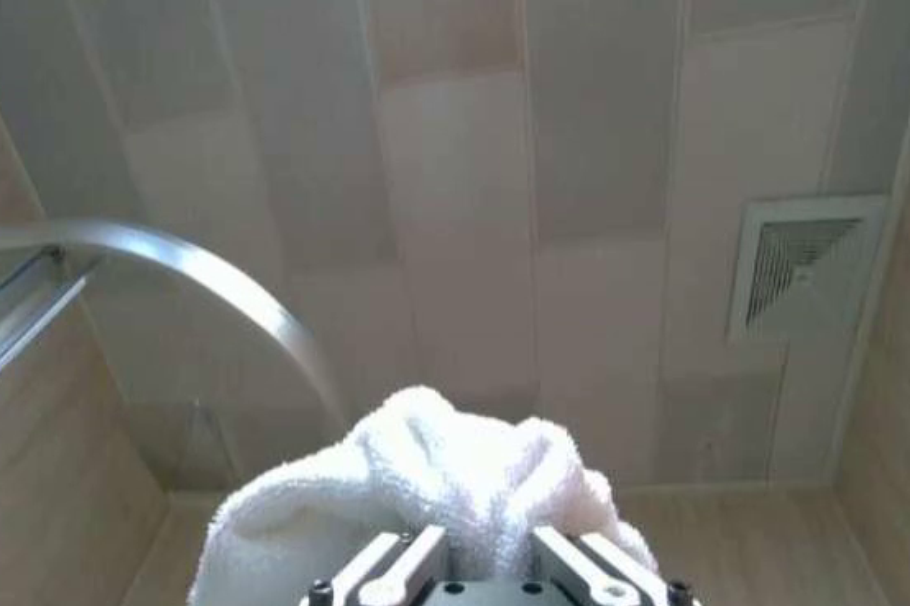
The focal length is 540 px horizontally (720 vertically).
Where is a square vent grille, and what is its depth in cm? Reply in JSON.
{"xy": [807, 248], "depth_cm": 121.7}
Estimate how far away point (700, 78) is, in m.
1.093
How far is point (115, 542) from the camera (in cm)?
153.4
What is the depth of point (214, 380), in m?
1.523
